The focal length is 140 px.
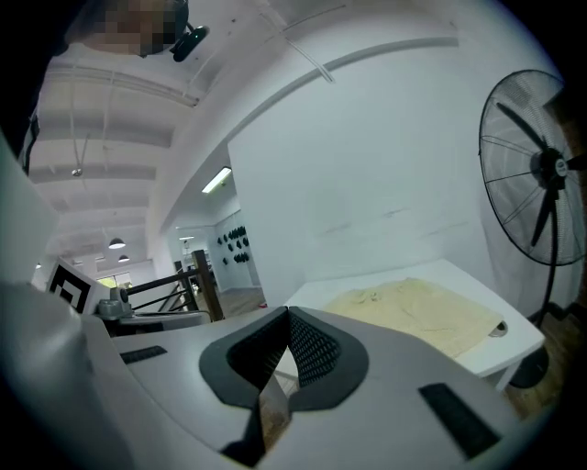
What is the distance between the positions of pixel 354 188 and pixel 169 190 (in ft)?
10.000

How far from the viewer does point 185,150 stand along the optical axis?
5.234 feet

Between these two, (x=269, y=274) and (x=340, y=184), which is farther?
(x=269, y=274)

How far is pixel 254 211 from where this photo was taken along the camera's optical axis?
106.9 cm

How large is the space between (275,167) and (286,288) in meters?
0.883

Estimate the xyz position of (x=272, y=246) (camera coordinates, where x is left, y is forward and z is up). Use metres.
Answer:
(0.125, 1.013, -0.064)

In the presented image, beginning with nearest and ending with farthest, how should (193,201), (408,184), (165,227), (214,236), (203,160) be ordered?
(408,184) < (203,160) < (165,227) < (193,201) < (214,236)

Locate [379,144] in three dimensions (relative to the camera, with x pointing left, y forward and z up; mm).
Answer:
(-481, 585, 502)

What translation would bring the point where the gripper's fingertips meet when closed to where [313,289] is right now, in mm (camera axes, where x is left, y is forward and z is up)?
(-142, 657, -245)

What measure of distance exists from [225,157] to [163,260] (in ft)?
12.434

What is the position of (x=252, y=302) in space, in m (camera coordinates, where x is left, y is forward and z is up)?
(0.897, 3.119, -1.566)

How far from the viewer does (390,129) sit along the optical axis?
1.769ft

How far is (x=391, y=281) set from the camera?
21.07 inches

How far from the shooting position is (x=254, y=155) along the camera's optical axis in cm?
100.5

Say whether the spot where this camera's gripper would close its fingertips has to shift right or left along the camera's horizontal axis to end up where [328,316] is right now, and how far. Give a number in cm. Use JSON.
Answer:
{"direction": "right", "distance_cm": 3.5}

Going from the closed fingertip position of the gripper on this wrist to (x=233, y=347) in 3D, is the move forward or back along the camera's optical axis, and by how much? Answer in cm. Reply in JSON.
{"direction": "back", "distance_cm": 5.1}

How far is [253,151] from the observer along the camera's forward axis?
1.007 m

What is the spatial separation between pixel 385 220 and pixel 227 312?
3.364 meters

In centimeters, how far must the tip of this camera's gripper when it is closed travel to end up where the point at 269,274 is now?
99.6

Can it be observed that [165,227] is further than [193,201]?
No

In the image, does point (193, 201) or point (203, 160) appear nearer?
point (203, 160)

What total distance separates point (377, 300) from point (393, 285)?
0.138m

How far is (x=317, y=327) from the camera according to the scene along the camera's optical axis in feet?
0.242

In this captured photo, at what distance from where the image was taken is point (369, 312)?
394 mm

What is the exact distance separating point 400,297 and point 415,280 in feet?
0.490

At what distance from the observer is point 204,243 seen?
14.775 ft

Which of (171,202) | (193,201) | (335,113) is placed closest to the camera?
(335,113)
